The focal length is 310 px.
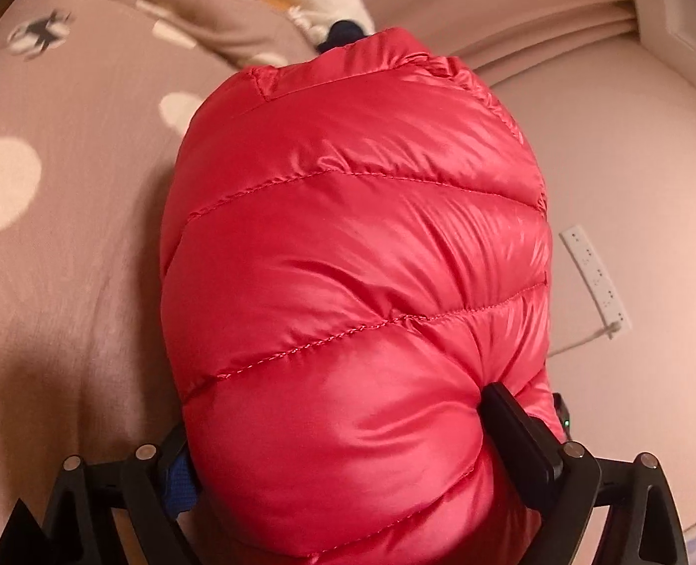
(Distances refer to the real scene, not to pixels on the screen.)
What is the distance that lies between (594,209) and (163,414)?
120.2 cm

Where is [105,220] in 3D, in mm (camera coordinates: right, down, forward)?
(-131, -36, 124)

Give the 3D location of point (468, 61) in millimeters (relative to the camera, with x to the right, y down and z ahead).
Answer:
(527, -1020, 1045)

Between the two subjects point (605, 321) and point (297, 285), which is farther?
point (605, 321)

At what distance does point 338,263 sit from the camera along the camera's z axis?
0.068 meters

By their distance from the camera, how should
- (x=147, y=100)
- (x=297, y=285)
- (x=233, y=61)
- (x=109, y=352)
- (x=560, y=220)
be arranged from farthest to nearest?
(x=560, y=220) → (x=233, y=61) → (x=147, y=100) → (x=109, y=352) → (x=297, y=285)

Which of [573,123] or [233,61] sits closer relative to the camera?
[233,61]

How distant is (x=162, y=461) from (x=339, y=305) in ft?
0.219

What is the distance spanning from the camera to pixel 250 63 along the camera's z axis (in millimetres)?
316

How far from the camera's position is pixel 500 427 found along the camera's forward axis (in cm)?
7.9

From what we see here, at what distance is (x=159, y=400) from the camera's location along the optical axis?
0.113 m

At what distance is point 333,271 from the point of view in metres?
0.068

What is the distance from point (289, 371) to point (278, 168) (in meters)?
0.052

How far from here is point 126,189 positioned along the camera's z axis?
14.2 centimetres

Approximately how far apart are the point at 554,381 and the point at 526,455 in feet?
3.022

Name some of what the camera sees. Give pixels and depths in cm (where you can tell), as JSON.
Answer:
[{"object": "red jacket", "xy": [353, 308], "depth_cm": 6.8}, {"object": "spotted blanket", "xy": [65, 283]}]

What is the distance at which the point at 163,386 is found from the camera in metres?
0.118

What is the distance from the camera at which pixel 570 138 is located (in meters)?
0.891
